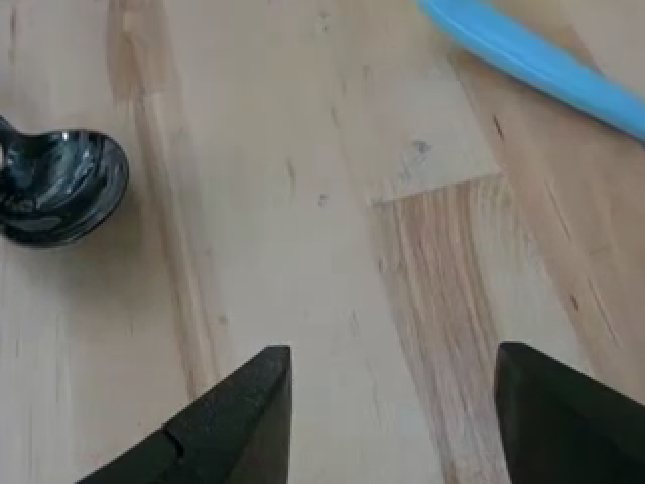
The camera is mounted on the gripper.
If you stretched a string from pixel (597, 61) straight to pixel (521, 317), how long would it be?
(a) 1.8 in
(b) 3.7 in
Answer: b
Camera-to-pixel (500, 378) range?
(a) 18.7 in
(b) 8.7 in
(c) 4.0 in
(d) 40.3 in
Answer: c
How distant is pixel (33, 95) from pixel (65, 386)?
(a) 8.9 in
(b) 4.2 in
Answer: b
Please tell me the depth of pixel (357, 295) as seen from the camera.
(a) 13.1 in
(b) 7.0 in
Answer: b
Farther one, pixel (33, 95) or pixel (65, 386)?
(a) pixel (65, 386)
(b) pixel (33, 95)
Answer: b
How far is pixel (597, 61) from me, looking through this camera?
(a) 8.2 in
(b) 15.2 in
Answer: a
